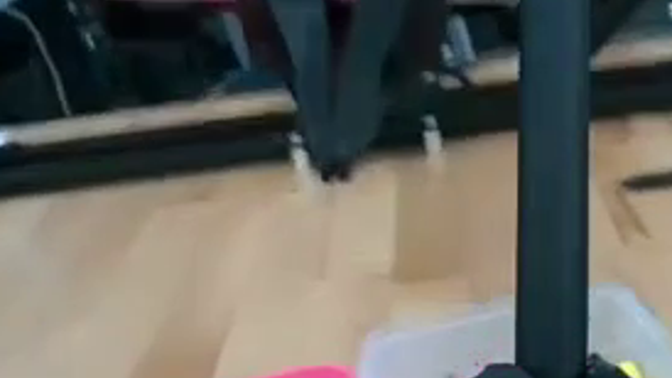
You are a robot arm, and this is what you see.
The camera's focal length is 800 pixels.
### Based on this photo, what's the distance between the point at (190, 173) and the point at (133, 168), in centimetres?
4.8 centimeters

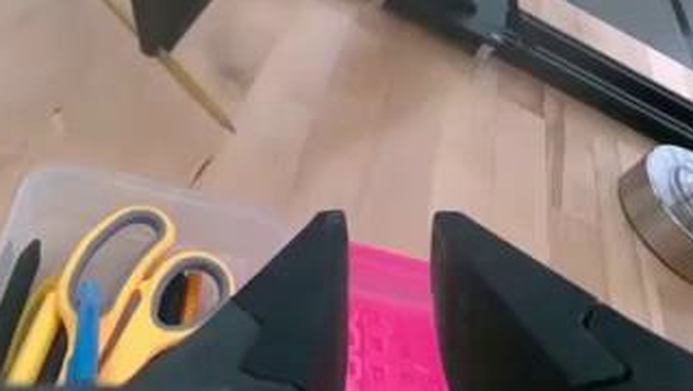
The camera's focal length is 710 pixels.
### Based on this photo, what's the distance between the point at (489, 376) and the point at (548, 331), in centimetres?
1.5 centimeters

